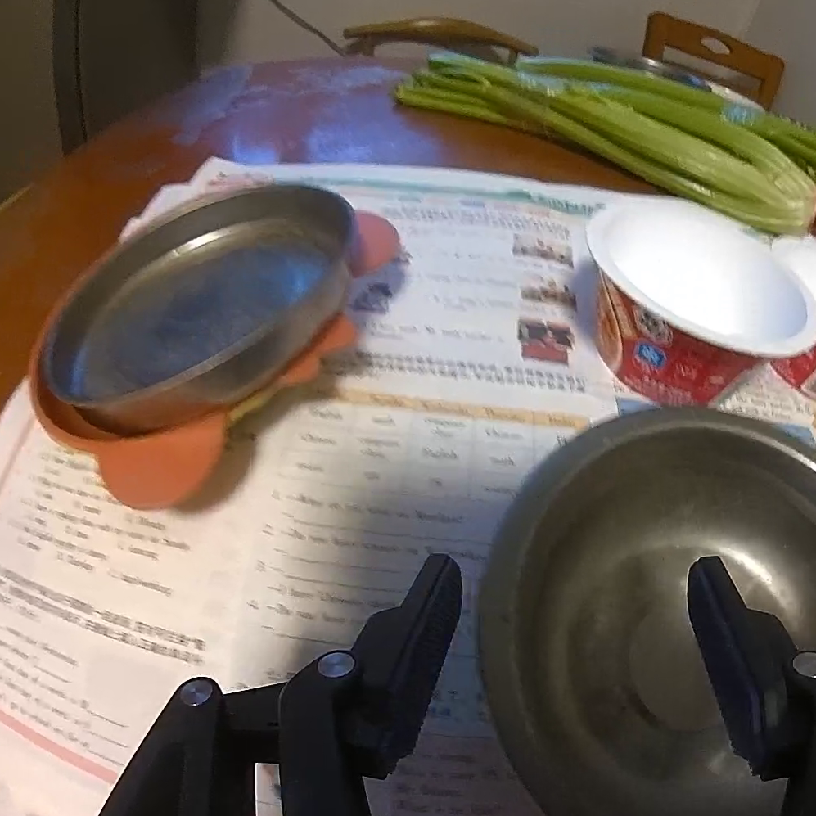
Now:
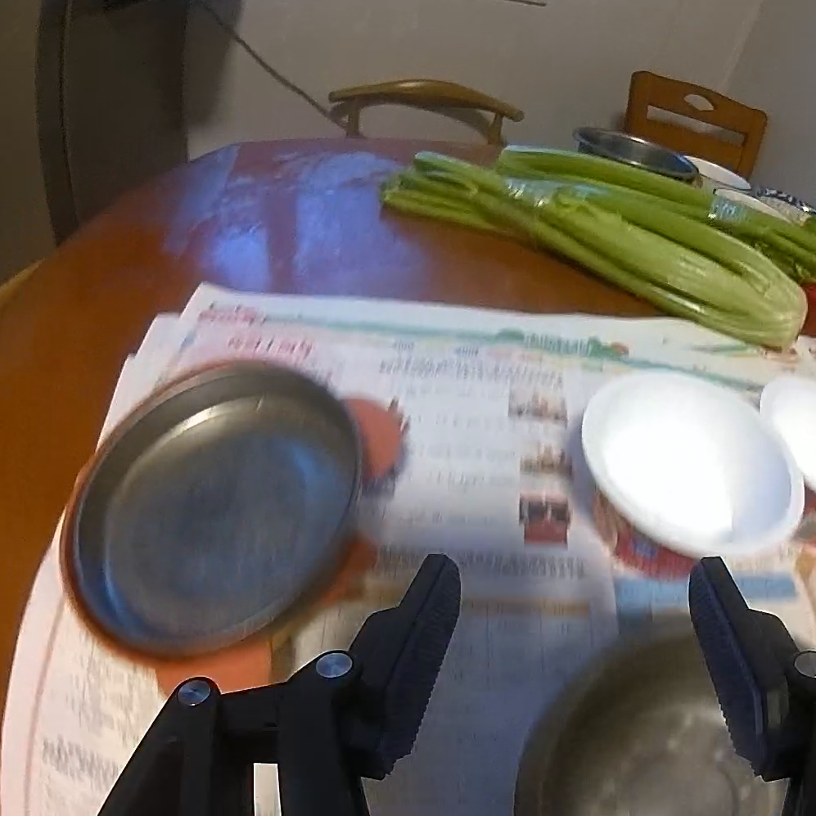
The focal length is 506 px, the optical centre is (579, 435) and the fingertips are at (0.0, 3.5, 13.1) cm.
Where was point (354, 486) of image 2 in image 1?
[341, 271]
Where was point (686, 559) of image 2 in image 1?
[697, 356]
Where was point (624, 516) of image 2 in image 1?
[633, 304]
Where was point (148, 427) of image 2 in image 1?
[141, 252]
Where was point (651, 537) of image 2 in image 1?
[661, 324]
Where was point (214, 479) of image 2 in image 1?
[199, 286]
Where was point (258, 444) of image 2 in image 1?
[248, 257]
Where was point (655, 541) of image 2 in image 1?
[666, 330]
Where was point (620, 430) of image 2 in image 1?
[630, 240]
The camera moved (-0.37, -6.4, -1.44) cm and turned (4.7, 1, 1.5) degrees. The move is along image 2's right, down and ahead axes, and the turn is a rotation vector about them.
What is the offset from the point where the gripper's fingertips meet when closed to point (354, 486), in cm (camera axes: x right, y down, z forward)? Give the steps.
Match in image 1: (341, 271)
Lens distortion: too large to triangulate
Estimated depth ≈ 16.4 cm
Right of the camera ≈ -7.9 cm
Down from the camera ≈ 1.8 cm
From the fingertips = (right, down, depth) − fingertips = (-7.9, 1.8, 16.4) − (0.0, 3.5, 13.1) = (-7.9, -1.7, 3.3) cm
If I closed now, would that point be between the fingertips? no
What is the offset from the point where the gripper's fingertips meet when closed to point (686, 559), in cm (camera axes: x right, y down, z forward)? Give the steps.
Match in image 1: (697, 356)
Lens distortion: small
Without the rotation = (697, 356) rotated by (-4.7, -1, -1.5) degrees = (685, 395)
Shift in y = 395 − 559 = -164 px
Pixels from centre = 395 − 435 = -40 px
Depth = (focal length × move down − pixels from centre × move ahead) / shift = (506 × (-6.4) − (-40) × (-1.44)) / (-164) = (-3238.4 − 57.6) / (-164) = -3296 / (-164) = 20.1 cm
Right of the camera ≈ 4.4 cm
Down from the camera ≈ 5.1 cm
From the fingertips = (right, down, depth) − fingertips = (4.4, 5.1, 20.1) − (0.0, 3.5, 13.1) = (4.4, 1.6, 7.0) cm
If I closed now, would that point be between the fingertips? no
